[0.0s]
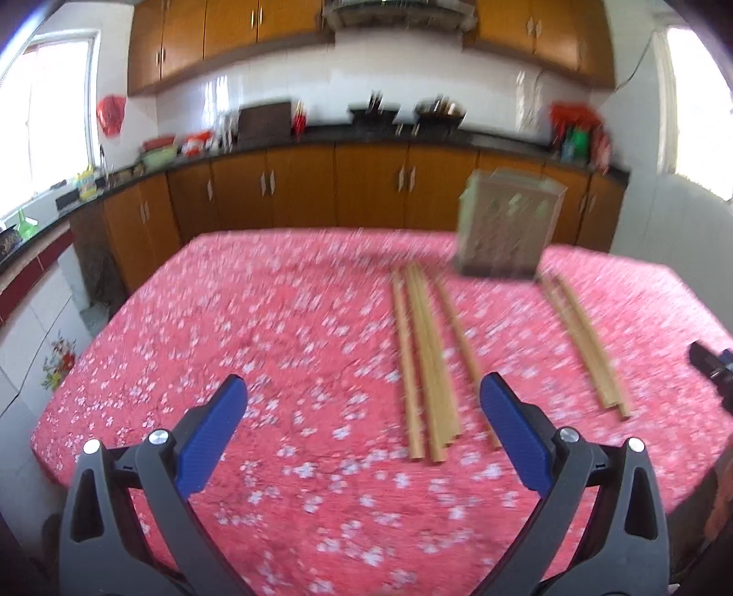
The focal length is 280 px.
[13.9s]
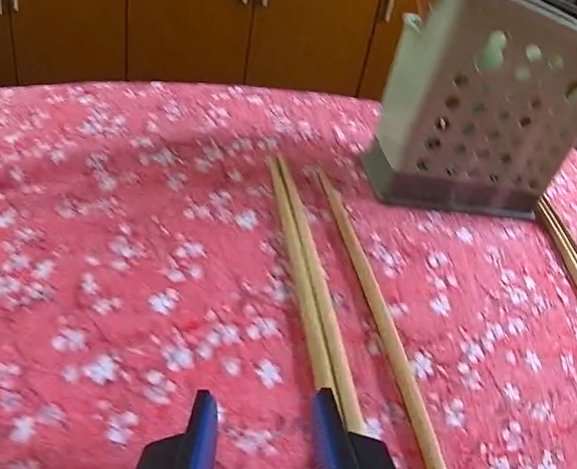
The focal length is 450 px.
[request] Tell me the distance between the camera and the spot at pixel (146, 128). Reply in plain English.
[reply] That's 29.1 centimeters.
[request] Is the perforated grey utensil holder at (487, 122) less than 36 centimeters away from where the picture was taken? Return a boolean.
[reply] true
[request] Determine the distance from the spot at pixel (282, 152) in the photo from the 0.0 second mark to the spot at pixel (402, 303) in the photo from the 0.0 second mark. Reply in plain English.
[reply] Around 137.4 centimeters.
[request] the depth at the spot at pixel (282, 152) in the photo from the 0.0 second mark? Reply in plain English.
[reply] Maybe 133.2 centimeters.
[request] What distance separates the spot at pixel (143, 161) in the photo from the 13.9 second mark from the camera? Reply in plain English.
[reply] It's about 26.1 centimeters away.
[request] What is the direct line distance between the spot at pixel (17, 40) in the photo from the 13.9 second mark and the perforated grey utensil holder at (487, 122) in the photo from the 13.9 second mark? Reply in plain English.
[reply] They're about 144.7 centimeters apart.
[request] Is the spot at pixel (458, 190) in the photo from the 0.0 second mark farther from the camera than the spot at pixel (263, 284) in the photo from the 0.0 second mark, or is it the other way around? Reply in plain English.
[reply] The spot at pixel (458, 190) in the photo from the 0.0 second mark, I'd say.
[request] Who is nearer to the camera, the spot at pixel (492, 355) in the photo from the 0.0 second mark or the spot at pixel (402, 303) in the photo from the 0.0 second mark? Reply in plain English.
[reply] The spot at pixel (492, 355) in the photo from the 0.0 second mark is nearer the lens.
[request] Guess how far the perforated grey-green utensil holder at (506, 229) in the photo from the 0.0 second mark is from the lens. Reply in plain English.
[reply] Looks like 32.4 centimeters.
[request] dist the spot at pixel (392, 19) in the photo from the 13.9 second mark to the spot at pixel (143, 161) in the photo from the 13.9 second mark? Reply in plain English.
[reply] About 130.7 centimeters.
